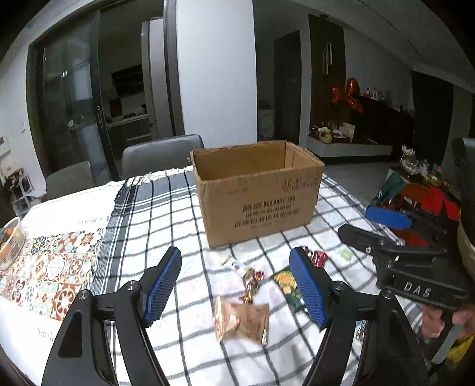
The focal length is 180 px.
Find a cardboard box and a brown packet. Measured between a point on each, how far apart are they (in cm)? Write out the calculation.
Cardboard box: at (261, 188), depth: about 29.5 cm
Brown packet: at (234, 319), depth: about 20.1 cm
Difference across the image: about 17.9 cm
Depth difference = 29.5 - 20.1 = 9.4 cm
Straight-line distance = sqrt(difference across the image^2 + depth difference^2) = sqrt(17.9^2 + 9.4^2) = 20.2 cm
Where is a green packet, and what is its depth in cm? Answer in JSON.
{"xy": [284, 279], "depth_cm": 27.0}
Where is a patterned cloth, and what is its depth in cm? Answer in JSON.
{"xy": [156, 215], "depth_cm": 45.0}
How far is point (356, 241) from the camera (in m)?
0.125
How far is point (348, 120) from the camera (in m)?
2.221
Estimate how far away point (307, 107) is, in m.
2.254
